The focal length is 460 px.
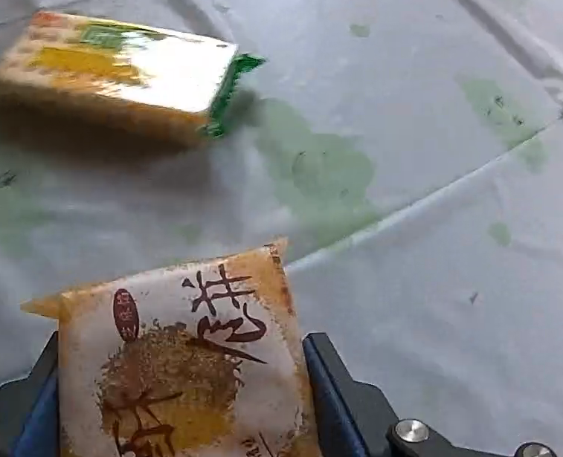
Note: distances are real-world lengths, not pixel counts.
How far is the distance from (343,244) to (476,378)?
67mm

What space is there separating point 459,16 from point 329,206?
0.190 metres

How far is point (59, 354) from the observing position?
3.66 inches

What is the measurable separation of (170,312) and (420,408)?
0.279 feet

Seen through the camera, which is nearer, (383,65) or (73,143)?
(73,143)

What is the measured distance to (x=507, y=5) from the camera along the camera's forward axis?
0.290 m

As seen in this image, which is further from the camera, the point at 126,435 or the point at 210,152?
the point at 210,152

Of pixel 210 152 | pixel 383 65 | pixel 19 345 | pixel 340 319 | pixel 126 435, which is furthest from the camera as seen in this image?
pixel 383 65

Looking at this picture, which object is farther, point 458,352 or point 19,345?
point 458,352

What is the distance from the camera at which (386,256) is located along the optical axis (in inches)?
6.19

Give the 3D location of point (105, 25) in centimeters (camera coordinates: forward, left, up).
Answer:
(16.2, 6.8, 8.3)

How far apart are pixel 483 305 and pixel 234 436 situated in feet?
0.353

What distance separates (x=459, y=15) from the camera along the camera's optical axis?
0.260 metres

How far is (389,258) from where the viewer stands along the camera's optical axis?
0.516ft

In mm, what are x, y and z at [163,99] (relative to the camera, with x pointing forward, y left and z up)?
(148, 39, 44)

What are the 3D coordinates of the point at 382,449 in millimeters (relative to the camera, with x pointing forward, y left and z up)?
(78, -21, -41)

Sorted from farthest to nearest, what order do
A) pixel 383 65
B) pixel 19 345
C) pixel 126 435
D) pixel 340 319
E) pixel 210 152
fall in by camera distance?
pixel 383 65 → pixel 210 152 → pixel 340 319 → pixel 19 345 → pixel 126 435

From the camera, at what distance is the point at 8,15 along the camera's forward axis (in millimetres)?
177

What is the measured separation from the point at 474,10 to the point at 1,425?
331mm

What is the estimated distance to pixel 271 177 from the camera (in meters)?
0.163

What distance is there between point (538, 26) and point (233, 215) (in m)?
0.299

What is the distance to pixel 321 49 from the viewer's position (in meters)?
0.207

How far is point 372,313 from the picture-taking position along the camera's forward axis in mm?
145
